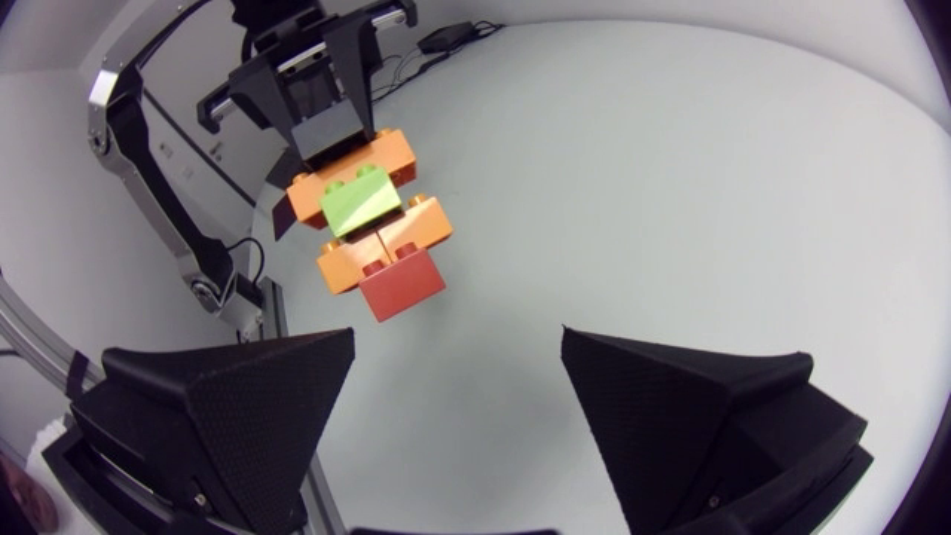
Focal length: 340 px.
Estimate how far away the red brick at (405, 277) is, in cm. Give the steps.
Real span ≈ 3.1 cm
Edge pixels: (366, 298), (433, 263)
Apparent span = sqrt((433 - 366)^2 + (298 - 263)^2) = 76 px
Depth = focal length * real span / apparent span = 340 * 3.1 / 76 = 13.9 cm
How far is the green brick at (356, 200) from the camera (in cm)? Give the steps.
Real span ≈ 3.1 cm
Edge pixels: (325, 217), (391, 182)
Apparent span = sqrt((391 - 325)^2 + (217 - 182)^2) = 75 px
Depth = focal length * real span / apparent span = 340 * 3.1 / 75 = 14.1 cm
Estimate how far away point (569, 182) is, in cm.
34.1
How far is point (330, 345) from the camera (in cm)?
9.3
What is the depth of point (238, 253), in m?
2.391
